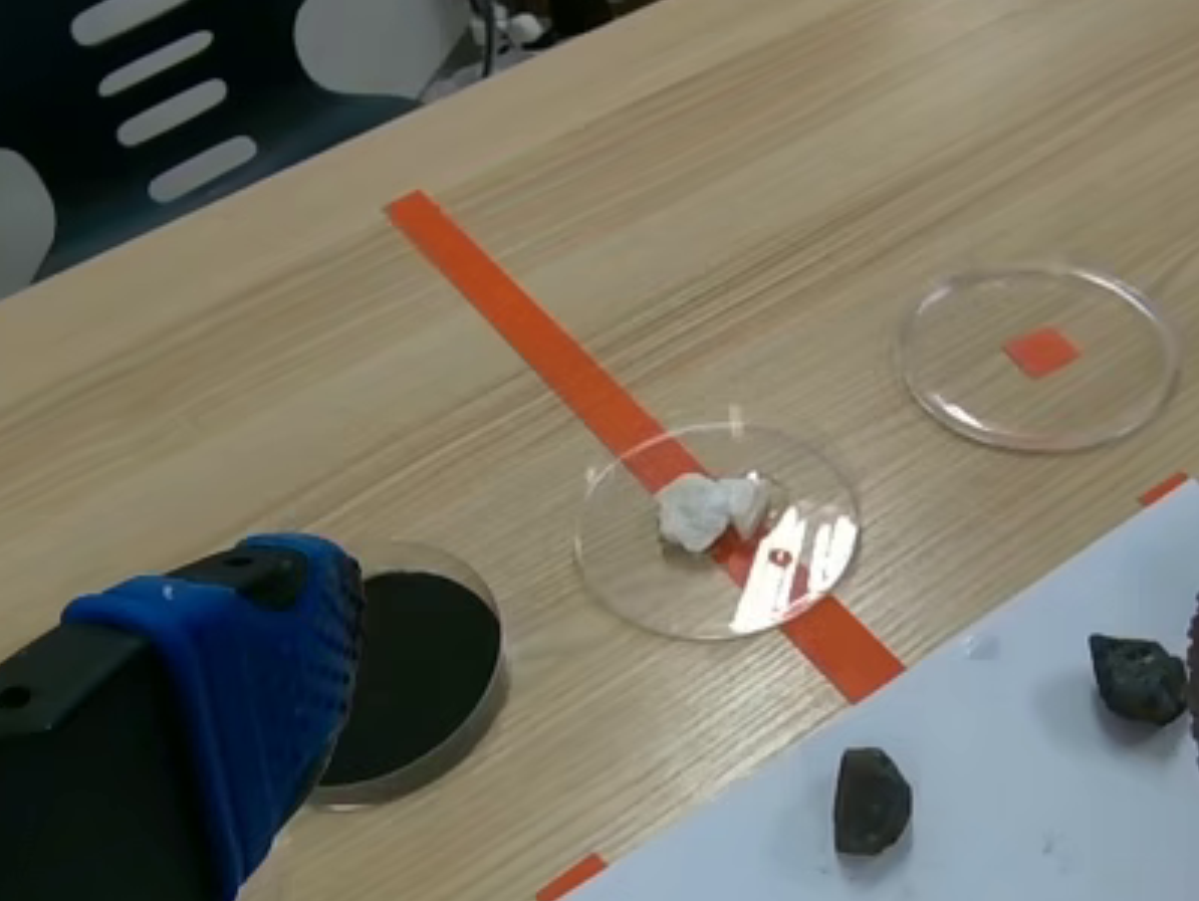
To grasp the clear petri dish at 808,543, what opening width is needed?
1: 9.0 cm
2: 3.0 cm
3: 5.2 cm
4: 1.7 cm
1

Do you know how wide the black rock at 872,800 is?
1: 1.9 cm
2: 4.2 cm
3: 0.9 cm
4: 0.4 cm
1

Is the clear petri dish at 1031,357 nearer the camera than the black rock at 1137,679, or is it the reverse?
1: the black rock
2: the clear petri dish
1

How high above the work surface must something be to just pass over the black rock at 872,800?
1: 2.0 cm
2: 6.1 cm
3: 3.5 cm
1

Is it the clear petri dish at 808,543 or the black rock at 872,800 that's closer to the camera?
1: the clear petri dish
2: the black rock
2

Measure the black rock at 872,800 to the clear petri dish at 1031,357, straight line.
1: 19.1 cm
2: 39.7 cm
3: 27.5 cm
1

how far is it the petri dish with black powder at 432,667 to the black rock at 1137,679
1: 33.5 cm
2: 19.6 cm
2

